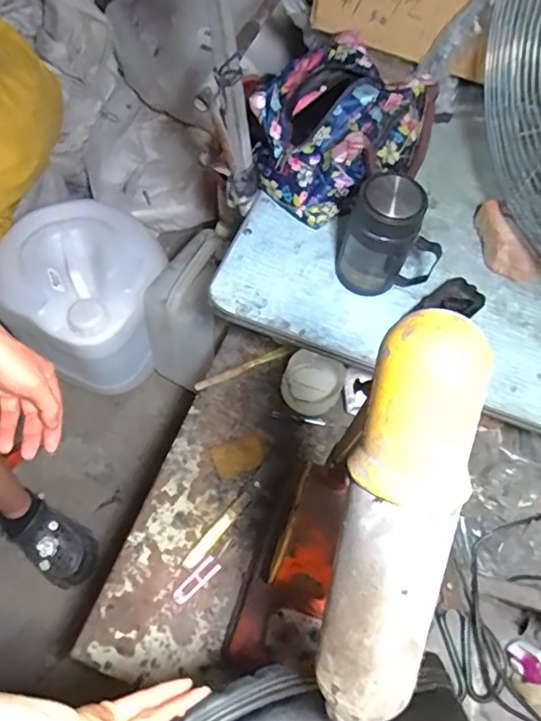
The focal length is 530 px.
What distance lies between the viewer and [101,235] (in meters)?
0.996

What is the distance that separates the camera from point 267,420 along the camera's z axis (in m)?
0.811

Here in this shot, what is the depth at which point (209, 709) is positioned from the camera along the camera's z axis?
357 mm

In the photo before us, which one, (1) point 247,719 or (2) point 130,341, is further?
(2) point 130,341

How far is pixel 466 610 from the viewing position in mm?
687

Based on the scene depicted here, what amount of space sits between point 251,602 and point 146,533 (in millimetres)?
179

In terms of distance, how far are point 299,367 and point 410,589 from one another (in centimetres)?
55.6

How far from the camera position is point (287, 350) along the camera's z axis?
83.8cm

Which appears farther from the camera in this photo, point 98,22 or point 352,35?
point 98,22

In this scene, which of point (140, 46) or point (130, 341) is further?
point (140, 46)

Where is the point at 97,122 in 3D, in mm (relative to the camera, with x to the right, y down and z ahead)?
(-435, -598, 1351)

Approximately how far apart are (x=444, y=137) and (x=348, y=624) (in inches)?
29.16

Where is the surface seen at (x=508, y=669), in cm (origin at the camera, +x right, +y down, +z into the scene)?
(29.7, 38.5, 65.6)

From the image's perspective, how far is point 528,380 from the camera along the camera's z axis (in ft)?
2.125

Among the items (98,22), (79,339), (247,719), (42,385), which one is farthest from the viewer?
(98,22)

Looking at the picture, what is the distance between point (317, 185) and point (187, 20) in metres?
0.720

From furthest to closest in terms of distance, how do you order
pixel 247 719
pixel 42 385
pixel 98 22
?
pixel 98 22
pixel 42 385
pixel 247 719

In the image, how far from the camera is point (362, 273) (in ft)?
2.237

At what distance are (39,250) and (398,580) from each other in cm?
95.6

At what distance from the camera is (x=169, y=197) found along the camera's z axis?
52.49 inches

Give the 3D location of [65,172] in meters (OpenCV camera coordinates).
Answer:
(-0.524, -0.480, 1.373)

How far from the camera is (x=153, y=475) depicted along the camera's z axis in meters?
1.140

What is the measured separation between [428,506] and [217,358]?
60.7cm
